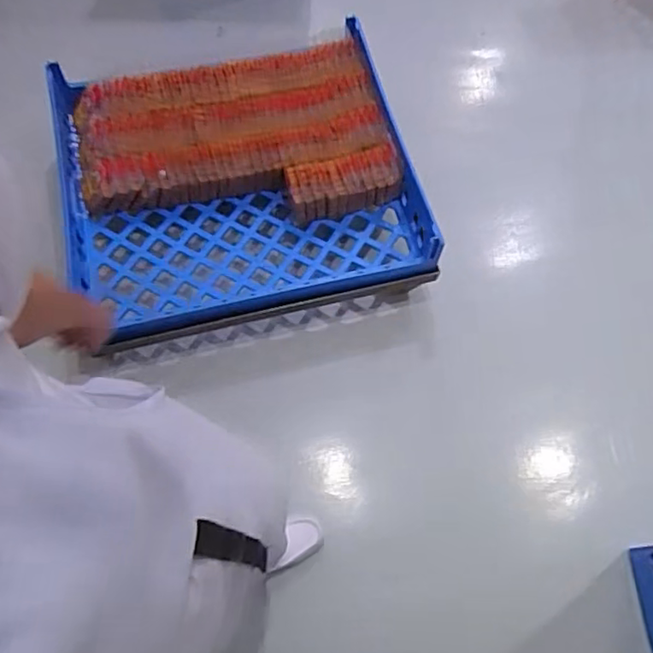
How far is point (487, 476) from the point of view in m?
1.333

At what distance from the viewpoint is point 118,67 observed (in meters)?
1.882

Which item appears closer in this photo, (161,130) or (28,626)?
(28,626)

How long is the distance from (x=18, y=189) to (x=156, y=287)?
1025 millimetres

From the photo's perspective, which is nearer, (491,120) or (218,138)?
(218,138)

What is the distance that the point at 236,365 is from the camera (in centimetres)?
136.6

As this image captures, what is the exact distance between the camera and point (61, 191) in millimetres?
1412

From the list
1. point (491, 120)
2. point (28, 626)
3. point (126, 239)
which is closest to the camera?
point (28, 626)

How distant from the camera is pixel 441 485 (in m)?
1.325

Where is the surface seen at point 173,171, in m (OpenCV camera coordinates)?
(-0.347, -0.351, 1.375)

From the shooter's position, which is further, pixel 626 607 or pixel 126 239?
pixel 126 239

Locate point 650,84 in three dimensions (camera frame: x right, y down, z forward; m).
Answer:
(0.975, -0.729, 1.827)

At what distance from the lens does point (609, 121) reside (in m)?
1.821

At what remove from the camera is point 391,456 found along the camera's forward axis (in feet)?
4.425

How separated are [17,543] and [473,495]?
1233 mm

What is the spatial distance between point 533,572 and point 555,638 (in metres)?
0.120

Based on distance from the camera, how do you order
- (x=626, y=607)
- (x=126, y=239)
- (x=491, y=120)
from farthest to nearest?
1. (x=491, y=120)
2. (x=126, y=239)
3. (x=626, y=607)

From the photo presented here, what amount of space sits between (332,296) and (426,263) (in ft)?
0.685

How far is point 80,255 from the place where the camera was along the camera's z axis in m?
1.324

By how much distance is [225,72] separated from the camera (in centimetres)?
146.9

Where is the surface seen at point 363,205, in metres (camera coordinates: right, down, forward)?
(0.085, -0.276, 1.387)

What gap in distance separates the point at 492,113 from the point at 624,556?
132.0cm

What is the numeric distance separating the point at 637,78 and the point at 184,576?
2010 mm
